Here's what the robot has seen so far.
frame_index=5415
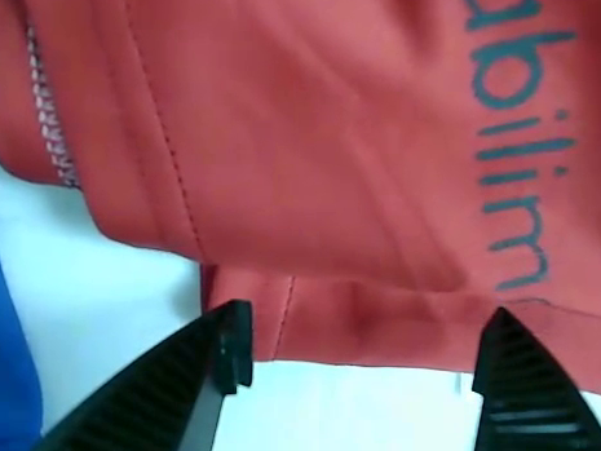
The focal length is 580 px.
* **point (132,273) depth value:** 0.139 meters
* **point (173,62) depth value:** 0.113 meters
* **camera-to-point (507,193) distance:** 0.133 meters
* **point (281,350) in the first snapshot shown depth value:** 0.147 meters
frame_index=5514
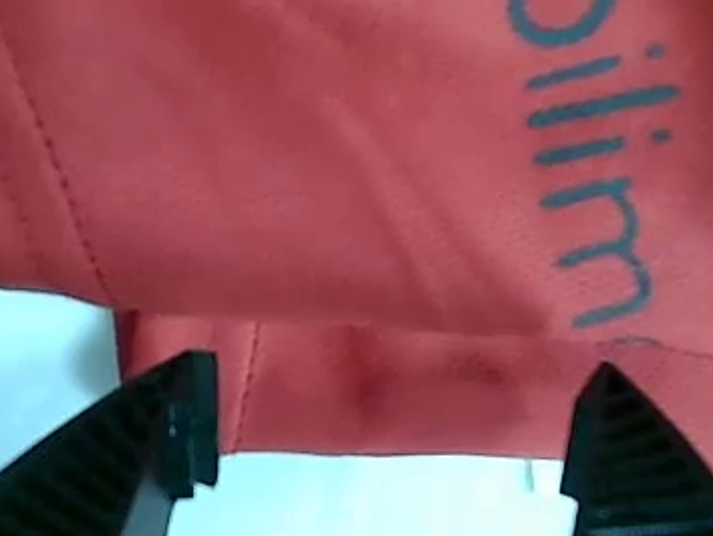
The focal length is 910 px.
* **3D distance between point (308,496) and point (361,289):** 0.044 meters
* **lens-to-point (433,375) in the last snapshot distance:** 0.151 meters
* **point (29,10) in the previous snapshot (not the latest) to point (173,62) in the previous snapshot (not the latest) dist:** 0.028 meters
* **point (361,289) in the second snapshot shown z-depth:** 0.134 meters
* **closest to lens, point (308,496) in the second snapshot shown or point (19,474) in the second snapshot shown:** Point (19,474) in the second snapshot shown
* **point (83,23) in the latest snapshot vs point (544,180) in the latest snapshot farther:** Point (544,180) in the latest snapshot
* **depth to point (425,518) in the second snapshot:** 0.163 meters
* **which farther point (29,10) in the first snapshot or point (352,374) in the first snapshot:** Point (352,374) in the first snapshot
